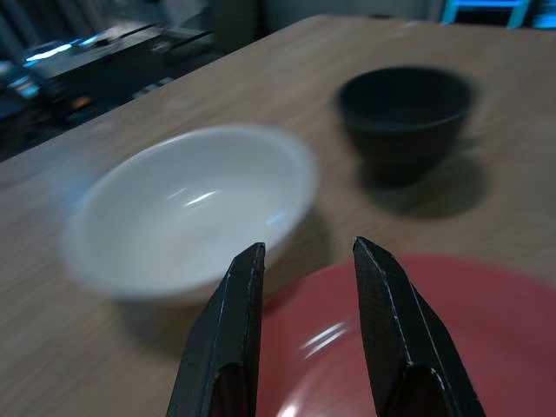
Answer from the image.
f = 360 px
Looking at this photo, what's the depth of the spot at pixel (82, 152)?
16.9in
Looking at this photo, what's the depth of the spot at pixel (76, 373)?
8.2in
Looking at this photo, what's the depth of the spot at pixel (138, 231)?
10.4in
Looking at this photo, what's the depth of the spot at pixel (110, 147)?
16.8in
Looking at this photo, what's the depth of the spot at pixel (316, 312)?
7.5in
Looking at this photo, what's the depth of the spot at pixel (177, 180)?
11.4in
